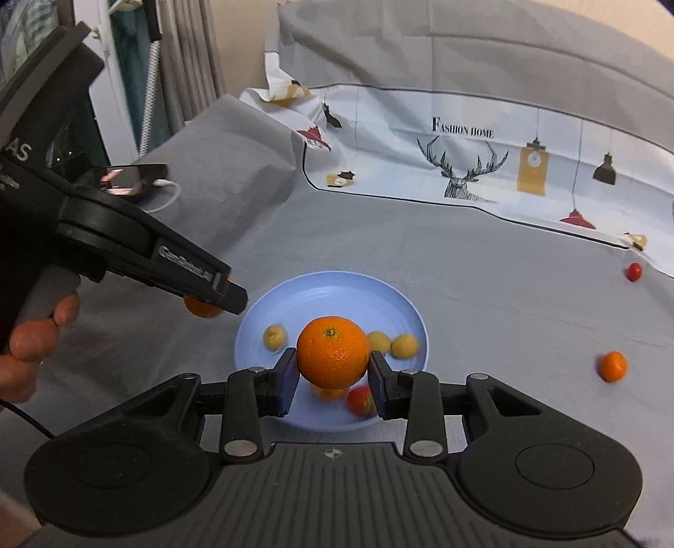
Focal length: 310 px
Of point x=100, y=409 and point x=253, y=90, is the latter farther from the camera?
=> Yep
Of point x=186, y=388 and point x=333, y=203, is the latter farther from the camera?
=> Yep
Of point x=395, y=315 and point x=537, y=467, is the latter farther from the camera?
=> Nope
Could you estimate how far point x=408, y=275 is from the camera? I need it in centimetres.
=> 40.4
How far is point x=100, y=409 to point x=333, y=203? I need it in centimetres.
=> 47.0
distance point x=186, y=388 and point x=253, y=90
I need it in centimetres.
=> 56.2
